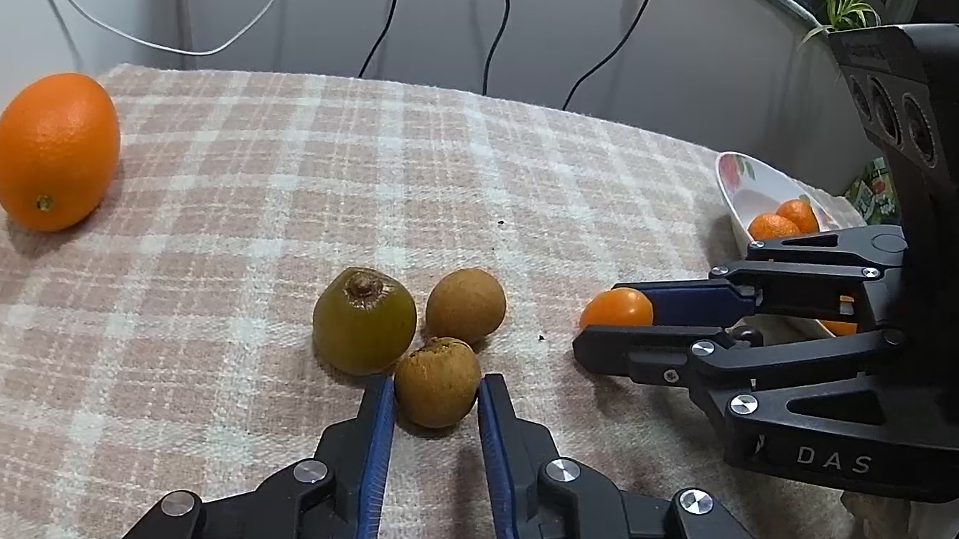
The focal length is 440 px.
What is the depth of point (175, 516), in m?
0.061
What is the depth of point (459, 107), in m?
0.259
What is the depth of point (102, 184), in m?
0.144
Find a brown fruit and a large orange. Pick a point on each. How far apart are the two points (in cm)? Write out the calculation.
Brown fruit: pixel (466, 303), depth ≈ 14.0 cm
Large orange: pixel (64, 171), depth ≈ 12.0 cm
Gap in the image plane ≈ 15.9 cm
Depth gap = 14.0 − 12.0 = 2.0 cm
Total distance = √(gap in the image plane² + depth gap²) = √(15.9² + 2.0²) = 16.0 cm
